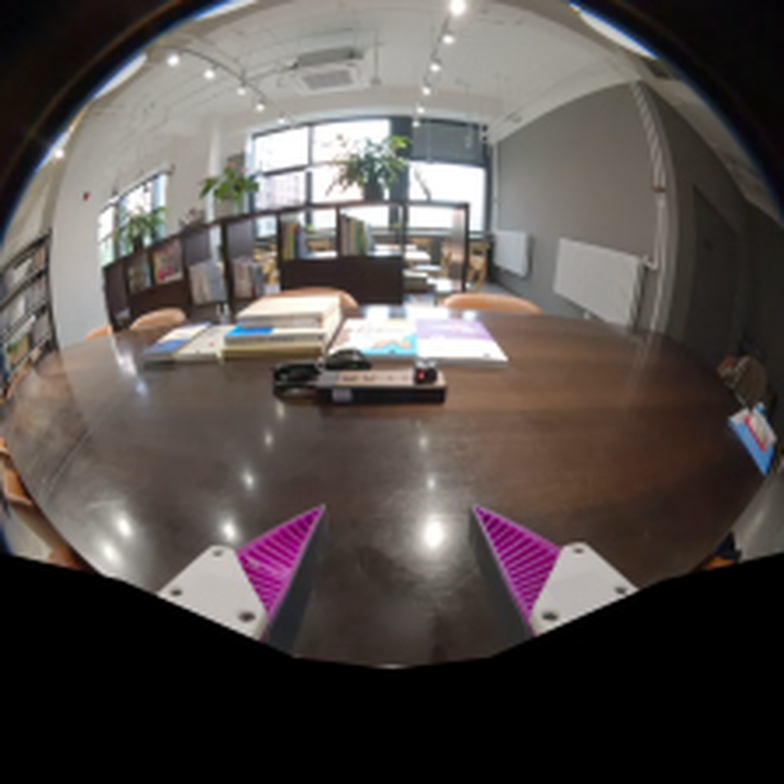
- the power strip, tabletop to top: 0.033 m
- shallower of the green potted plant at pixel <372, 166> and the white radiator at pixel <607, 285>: the green potted plant
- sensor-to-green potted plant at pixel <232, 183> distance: 1.624 m
